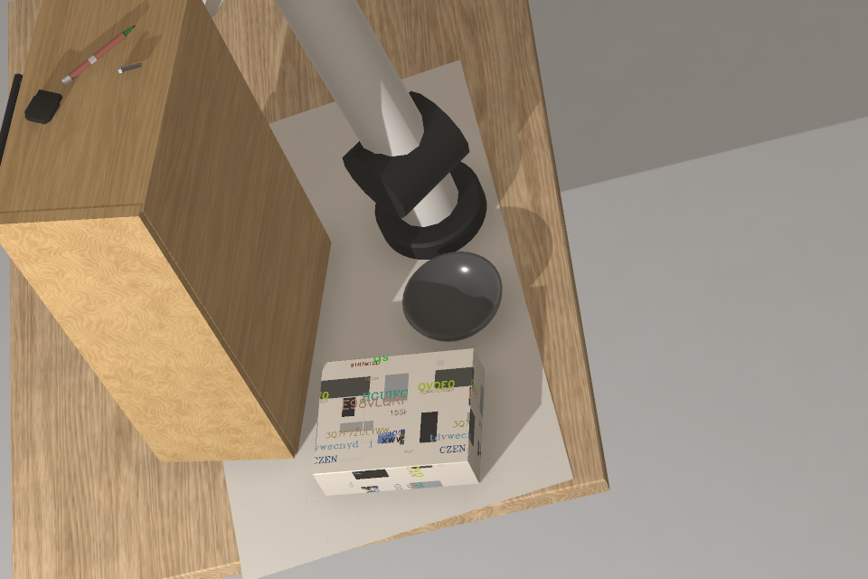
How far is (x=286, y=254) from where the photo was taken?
302.3cm

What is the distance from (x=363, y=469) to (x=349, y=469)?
1.8 cm

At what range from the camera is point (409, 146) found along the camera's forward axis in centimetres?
300.3

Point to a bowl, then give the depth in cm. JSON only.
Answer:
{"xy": [452, 296], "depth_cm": 309.0}

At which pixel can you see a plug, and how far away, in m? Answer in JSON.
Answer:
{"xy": [42, 107], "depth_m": 2.704}

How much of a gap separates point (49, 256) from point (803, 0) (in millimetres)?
1770

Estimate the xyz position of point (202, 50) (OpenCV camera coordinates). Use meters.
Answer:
(-0.260, -0.269, 2.787)

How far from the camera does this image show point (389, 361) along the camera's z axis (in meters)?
3.001

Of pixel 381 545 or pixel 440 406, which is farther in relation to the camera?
pixel 381 545

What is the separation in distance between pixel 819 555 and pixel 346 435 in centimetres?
88.5

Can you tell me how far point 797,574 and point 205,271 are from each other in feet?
3.791

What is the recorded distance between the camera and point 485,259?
10.055ft

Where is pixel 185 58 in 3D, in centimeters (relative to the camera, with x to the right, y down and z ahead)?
(-27.4, -25.5, 273.6)

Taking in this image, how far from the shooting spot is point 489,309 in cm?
305.9

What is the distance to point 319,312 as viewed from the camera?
313.4cm

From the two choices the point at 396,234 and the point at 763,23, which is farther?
the point at 763,23

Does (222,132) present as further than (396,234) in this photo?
No

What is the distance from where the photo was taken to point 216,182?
2809 mm

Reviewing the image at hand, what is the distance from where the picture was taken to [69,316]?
279.3 centimetres
